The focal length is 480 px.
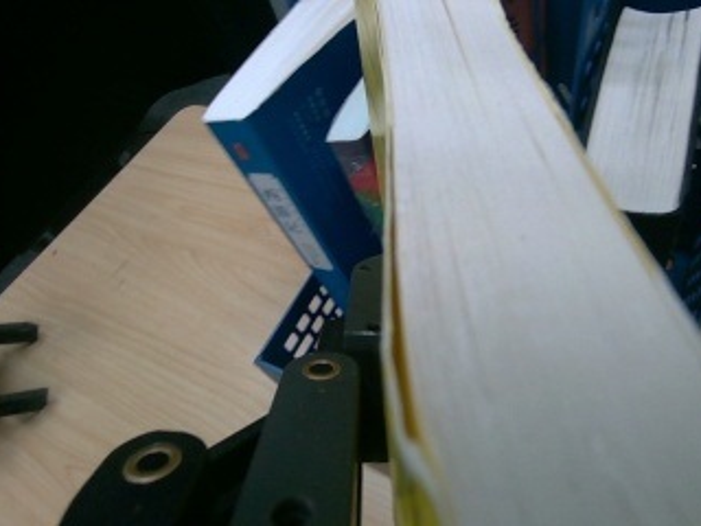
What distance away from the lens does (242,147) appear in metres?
0.236

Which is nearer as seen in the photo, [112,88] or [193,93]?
[112,88]

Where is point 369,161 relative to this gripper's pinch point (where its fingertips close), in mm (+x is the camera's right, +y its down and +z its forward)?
(-10, -48, 82)

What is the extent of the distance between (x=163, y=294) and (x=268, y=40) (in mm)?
352

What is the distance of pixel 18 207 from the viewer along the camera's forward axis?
4.974 ft

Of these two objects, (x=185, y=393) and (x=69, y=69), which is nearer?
(x=185, y=393)

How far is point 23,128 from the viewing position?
57.48 inches

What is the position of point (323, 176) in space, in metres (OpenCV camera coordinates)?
(-0.015, -0.048, 0.267)

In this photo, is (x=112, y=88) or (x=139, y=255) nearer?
(x=139, y=255)

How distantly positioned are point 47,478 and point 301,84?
1.392ft

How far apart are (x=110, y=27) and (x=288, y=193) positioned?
65.07 inches

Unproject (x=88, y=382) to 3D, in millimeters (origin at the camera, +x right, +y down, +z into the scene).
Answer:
(-259, 119, 493)

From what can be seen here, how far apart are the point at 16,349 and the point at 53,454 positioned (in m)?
0.164

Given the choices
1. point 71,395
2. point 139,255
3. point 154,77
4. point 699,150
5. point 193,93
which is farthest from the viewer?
point 193,93

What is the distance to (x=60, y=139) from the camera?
1.556 m

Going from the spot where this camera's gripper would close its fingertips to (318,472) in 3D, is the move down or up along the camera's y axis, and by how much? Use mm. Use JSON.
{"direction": "down", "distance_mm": 20}

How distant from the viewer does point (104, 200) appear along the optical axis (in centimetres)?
67.8

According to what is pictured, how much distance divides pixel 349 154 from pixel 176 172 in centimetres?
53.1

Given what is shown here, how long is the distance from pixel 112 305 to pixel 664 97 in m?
0.545

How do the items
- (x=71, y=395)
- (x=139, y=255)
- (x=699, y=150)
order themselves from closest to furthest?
(x=699, y=150) < (x=71, y=395) < (x=139, y=255)

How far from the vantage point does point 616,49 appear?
220 mm

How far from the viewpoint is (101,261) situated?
600 mm

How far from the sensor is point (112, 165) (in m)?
1.739

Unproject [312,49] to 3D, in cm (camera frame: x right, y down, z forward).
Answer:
(-1.8, -10.6, 23.7)

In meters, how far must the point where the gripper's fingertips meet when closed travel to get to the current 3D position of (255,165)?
0.158

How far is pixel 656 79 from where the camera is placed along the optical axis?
20.0cm

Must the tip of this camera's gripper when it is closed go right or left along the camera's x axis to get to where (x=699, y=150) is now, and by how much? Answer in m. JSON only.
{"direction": "right", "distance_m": 0.220}
